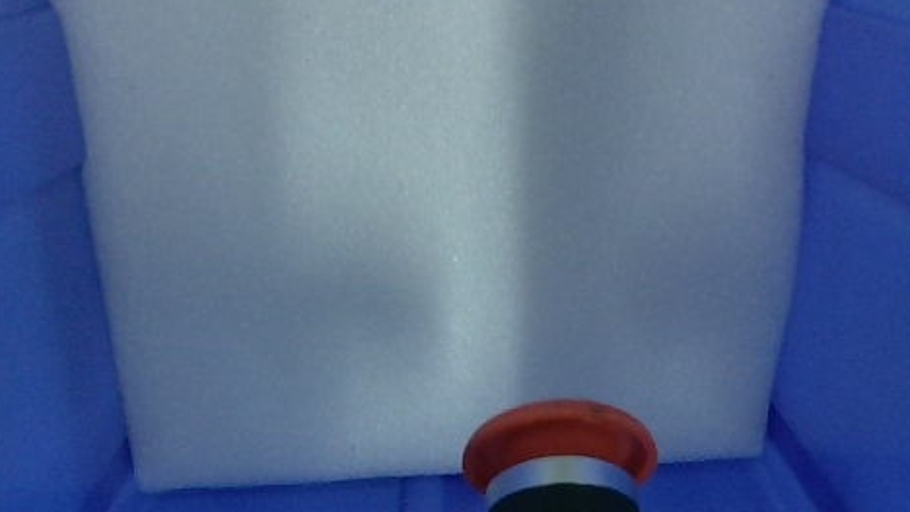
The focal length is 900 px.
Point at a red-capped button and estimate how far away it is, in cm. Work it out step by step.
Pixel: (551, 427)
Edge pixels: (466, 449), (652, 437)
Span in pixels = √((652 - 466)² + (449 - 437)²) = 186 px
Real span ≈ 3.5 cm
Depth = focal length · real span / span in pixels = 900 · 3.5 / 186 = 16.9 cm
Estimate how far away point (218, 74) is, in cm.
21.9
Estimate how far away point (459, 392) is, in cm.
25.0
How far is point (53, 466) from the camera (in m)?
0.22
